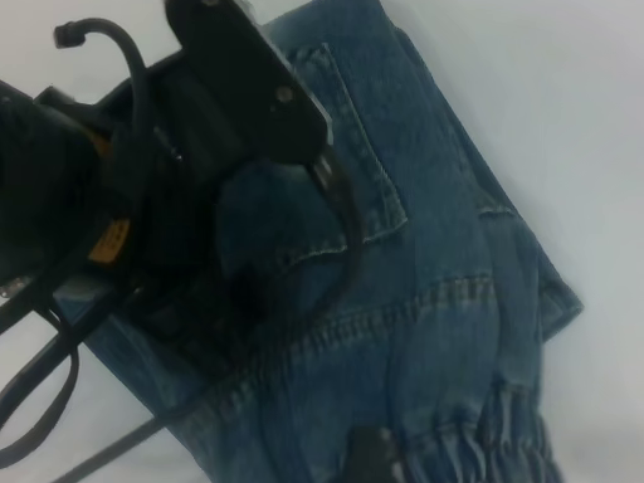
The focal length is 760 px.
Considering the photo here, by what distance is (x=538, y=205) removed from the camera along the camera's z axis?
1.287 feet

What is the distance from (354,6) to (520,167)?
11.9cm

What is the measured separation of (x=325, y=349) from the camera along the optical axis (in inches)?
13.43

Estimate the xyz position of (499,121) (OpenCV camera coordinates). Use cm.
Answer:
(9.4, -6.4, 41.2)

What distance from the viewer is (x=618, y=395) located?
0.355m

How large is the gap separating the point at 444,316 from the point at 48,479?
230 millimetres

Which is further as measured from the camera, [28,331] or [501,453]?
[28,331]

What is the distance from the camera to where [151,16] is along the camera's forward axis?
19.12 inches

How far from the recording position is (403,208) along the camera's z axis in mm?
358

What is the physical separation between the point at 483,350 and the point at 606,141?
0.138m

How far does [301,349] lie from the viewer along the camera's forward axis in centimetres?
34.3

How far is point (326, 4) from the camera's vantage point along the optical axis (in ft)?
1.332

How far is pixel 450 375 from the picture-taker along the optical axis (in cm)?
32.6

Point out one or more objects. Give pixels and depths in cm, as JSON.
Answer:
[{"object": "white tabletop", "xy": [616, 115], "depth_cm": 39.9}, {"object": "pants", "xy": [415, 303], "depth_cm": 33.9}]

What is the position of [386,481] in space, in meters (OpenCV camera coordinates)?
(0.009, 0.033, 0.105)

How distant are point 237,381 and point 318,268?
0.212 ft
